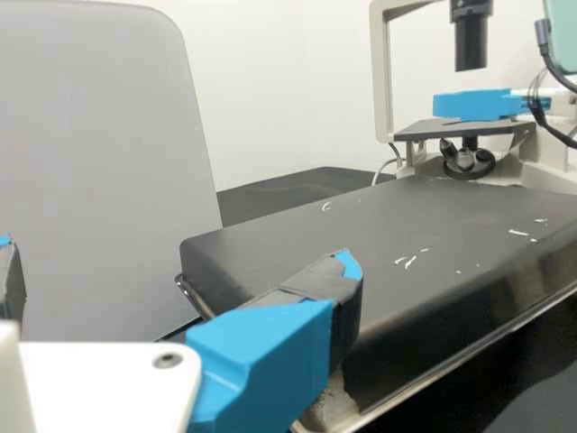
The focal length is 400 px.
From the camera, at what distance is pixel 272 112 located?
53.81 inches

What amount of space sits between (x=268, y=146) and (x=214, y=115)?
0.726 ft

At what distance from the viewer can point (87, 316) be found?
0.433 m

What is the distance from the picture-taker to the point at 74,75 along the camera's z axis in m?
0.389

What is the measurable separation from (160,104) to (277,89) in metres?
0.973

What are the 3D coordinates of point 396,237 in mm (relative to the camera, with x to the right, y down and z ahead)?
(103, 18, 378)

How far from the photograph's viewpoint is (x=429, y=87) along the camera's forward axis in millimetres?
1081

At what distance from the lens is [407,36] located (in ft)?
3.561

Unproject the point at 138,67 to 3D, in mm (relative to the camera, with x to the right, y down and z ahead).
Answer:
(-154, -156, 423)

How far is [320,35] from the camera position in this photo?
1330 millimetres

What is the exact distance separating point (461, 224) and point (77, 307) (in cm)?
39.7

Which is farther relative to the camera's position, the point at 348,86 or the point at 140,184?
the point at 348,86

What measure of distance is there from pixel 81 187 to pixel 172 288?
15.6 centimetres

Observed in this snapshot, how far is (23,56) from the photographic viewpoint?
1.190 feet

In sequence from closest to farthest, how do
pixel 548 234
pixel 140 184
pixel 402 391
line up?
pixel 402 391 → pixel 548 234 → pixel 140 184

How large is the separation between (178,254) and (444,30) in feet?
2.943

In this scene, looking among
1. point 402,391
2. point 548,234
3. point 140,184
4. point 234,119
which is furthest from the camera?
point 234,119

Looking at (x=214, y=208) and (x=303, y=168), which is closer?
(x=214, y=208)

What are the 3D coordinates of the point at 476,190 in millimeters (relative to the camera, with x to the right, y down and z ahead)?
(222, -32, 476)

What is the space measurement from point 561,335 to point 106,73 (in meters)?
0.520

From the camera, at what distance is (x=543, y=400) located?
33.3 cm

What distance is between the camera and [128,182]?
43.5 centimetres

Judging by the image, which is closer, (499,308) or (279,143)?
(499,308)
